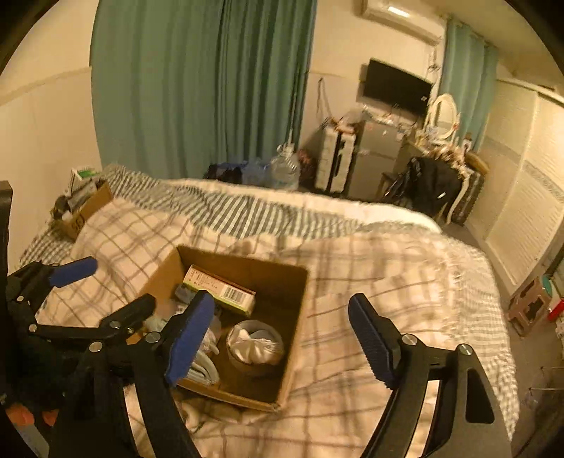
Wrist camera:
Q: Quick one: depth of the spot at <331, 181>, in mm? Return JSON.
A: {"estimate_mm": 1949}
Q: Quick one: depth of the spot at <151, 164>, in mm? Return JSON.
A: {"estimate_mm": 1169}
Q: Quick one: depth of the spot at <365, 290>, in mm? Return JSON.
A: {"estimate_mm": 343}
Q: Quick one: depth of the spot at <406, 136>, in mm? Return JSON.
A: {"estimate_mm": 1820}
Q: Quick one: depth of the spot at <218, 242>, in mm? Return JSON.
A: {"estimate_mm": 448}
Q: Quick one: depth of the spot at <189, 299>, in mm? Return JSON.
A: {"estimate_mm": 309}
